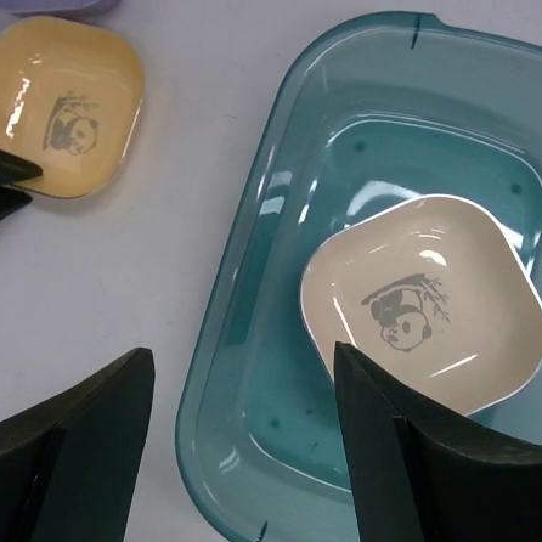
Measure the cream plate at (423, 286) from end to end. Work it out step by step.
Real size ≈ 14.7 cm
Opposite edges: (325, 364), (522, 266)
Size in the image = sqrt((522 - 325)^2 + (364 - 266)^2) = 220 px
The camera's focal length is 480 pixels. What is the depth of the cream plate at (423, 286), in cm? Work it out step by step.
Distance = focal length * real size / size in the image = 480 * 14.7 / 220 = 32.1 cm
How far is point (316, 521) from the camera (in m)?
0.36
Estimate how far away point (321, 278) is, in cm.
33.8
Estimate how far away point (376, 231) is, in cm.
33.9
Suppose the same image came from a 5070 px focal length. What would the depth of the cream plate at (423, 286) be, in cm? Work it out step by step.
Distance = focal length * real size / size in the image = 5070 * 14.7 / 220 = 338.8 cm
